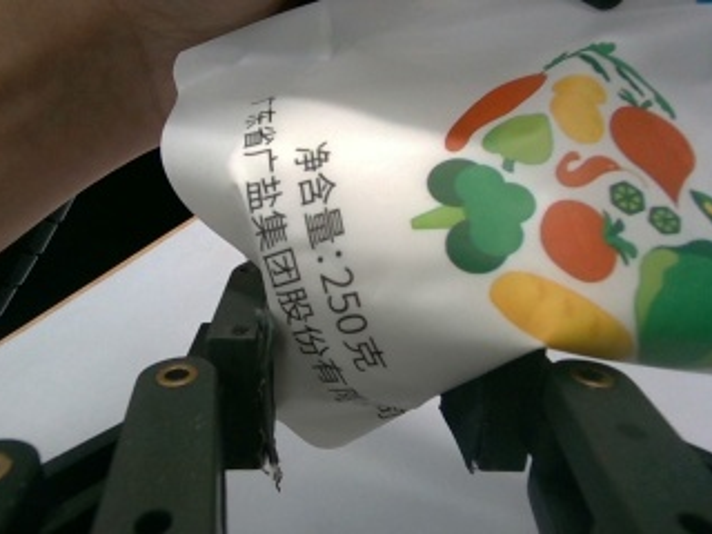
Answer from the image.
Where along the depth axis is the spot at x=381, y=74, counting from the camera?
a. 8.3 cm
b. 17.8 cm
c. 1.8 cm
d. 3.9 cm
a. 8.3 cm
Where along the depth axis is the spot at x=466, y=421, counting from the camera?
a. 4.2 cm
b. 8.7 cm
b. 8.7 cm
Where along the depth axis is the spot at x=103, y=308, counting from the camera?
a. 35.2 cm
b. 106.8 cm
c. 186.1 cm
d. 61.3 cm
a. 35.2 cm
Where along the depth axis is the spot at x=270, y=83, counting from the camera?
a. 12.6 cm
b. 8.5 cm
b. 8.5 cm
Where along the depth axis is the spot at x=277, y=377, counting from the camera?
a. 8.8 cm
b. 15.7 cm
a. 8.8 cm
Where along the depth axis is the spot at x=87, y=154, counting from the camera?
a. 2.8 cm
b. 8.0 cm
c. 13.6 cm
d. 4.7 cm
c. 13.6 cm
